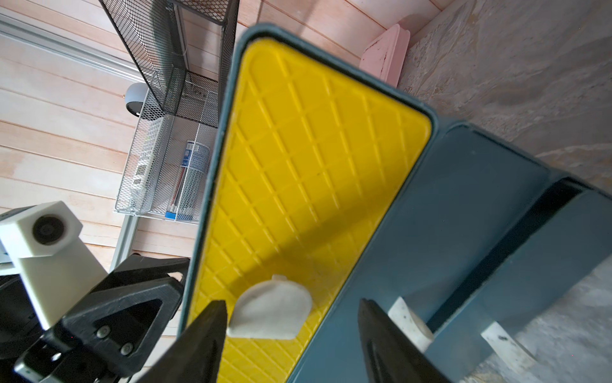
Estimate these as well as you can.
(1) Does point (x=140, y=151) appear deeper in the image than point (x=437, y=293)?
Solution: Yes.
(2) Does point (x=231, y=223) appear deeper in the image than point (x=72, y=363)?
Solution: No.
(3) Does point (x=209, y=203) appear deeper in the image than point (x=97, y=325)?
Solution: No.
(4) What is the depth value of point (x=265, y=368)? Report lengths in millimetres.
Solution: 130 mm.
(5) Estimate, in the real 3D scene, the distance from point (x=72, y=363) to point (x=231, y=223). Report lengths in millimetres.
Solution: 167 mm.
